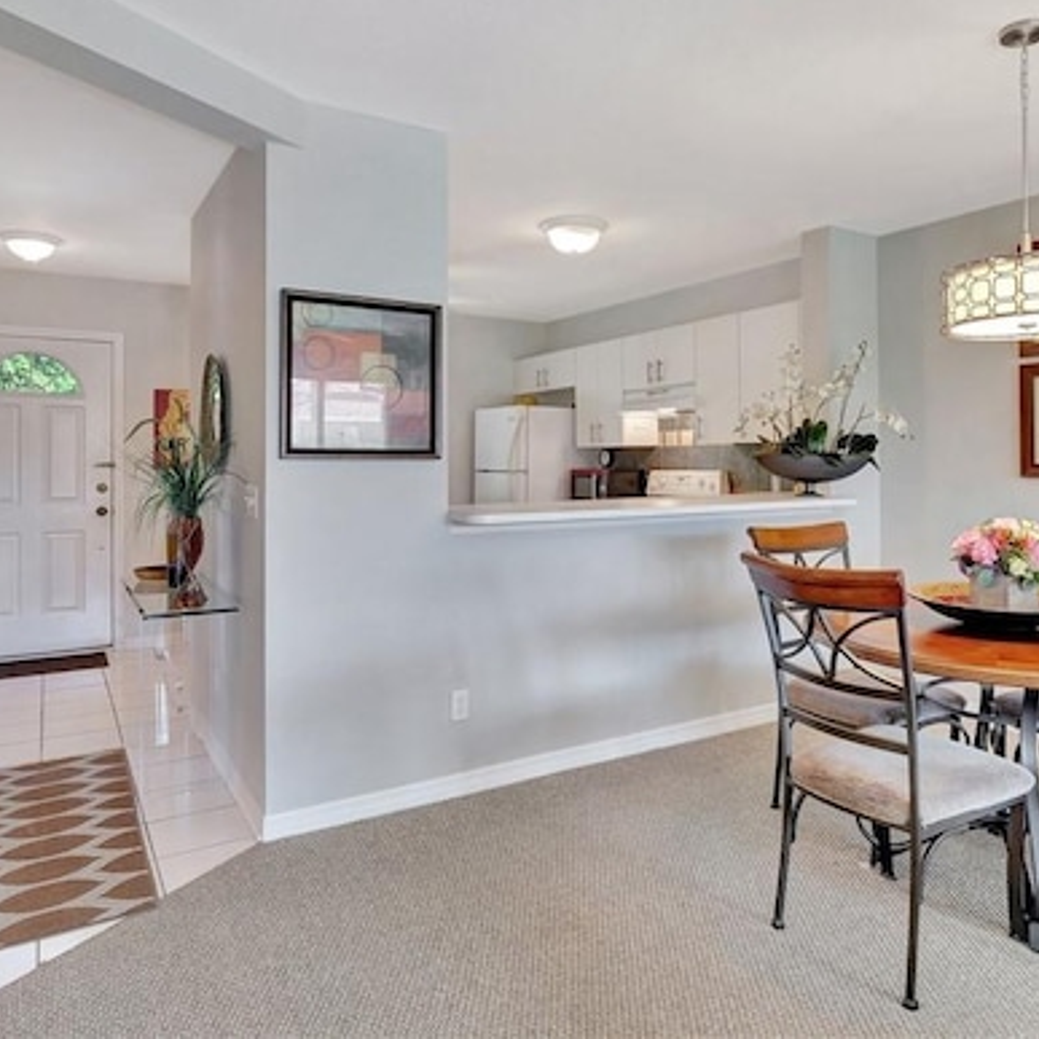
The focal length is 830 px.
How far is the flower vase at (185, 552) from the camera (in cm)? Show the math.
Edge pixels: (185, 516), (185, 586)
Real size ≈ 28.0 cm
Size in pixels = 586 - 516 = 70 px
Distance = focal length × real size / size in pixels = 830 × 28.0 / 70 = 332.0 cm
